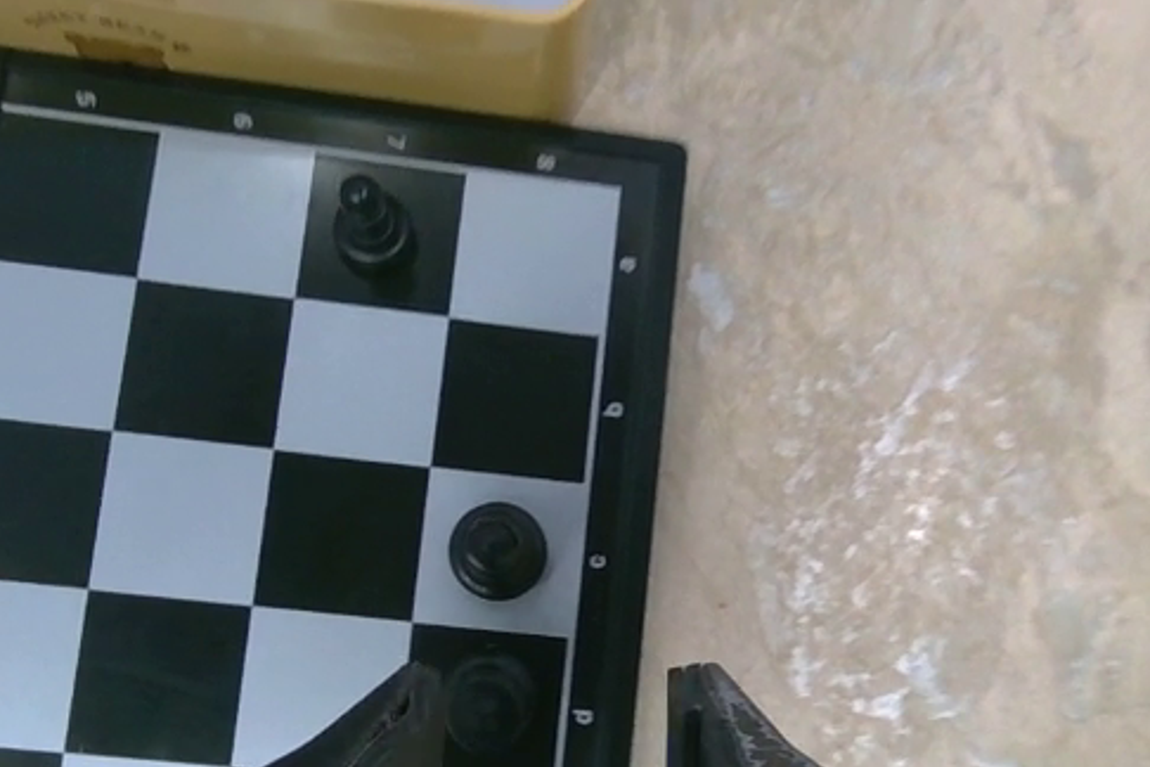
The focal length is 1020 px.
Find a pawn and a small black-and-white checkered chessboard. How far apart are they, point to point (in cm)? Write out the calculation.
Pawn: pixel (372, 221), depth ≈ 19.6 cm
Small black-and-white checkered chessboard: pixel (50, 458), depth ≈ 19.9 cm
Gap across the image ≈ 7.9 cm
Depth gap = 19.9 - 19.6 = 0.3 cm
Total distance = √(gap across the image² + depth gap²) = √(7.9² + 0.3²) = 7.9 cm
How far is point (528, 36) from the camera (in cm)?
18.8
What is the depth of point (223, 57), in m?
0.204
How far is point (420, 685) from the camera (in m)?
0.136
